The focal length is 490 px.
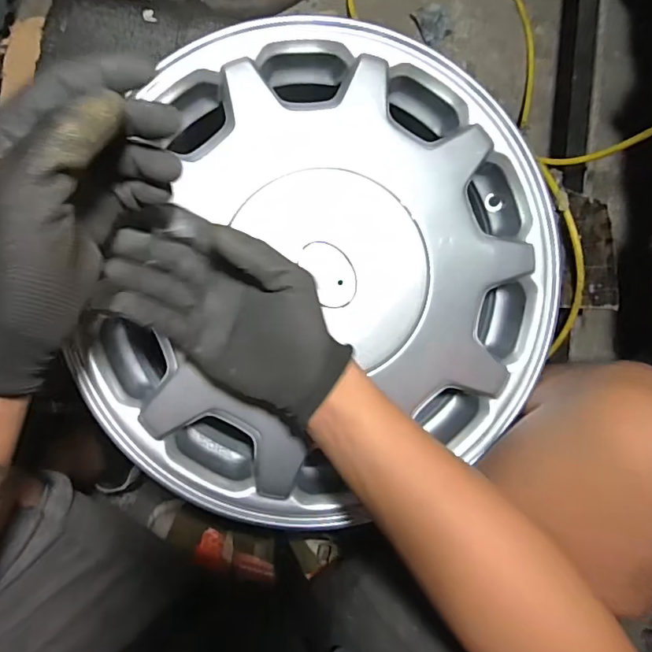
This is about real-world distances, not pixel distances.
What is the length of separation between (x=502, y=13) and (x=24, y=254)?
3.123 feet

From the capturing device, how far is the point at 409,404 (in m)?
0.428

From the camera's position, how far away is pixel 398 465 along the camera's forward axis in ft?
1.053

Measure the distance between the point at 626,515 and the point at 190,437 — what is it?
1.095 ft

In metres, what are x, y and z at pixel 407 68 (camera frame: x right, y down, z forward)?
(0.071, -0.225, 0.410)

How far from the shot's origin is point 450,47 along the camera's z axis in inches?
33.07

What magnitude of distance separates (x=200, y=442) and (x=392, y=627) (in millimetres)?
217

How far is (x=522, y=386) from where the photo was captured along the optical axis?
0.454 meters

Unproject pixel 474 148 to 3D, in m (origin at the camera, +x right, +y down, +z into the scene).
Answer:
(0.130, -0.157, 0.422)

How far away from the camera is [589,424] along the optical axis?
1.101 ft

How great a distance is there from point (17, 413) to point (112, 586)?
0.210m

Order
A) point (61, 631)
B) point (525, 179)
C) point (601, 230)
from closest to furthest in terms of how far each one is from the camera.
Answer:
point (61, 631)
point (525, 179)
point (601, 230)

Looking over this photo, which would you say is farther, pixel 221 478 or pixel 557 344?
pixel 557 344

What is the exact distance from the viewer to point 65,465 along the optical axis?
505mm

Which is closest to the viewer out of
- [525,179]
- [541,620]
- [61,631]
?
[541,620]

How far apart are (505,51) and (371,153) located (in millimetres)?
636

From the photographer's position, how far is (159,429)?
0.403m

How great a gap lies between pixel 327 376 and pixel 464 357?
0.160m

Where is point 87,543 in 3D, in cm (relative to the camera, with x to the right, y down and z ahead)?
(-18.5, 16.8, 38.8)

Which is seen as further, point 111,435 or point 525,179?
point 525,179

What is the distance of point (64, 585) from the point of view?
1.173ft

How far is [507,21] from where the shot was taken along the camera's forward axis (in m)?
0.847

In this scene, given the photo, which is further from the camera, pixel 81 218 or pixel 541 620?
pixel 541 620
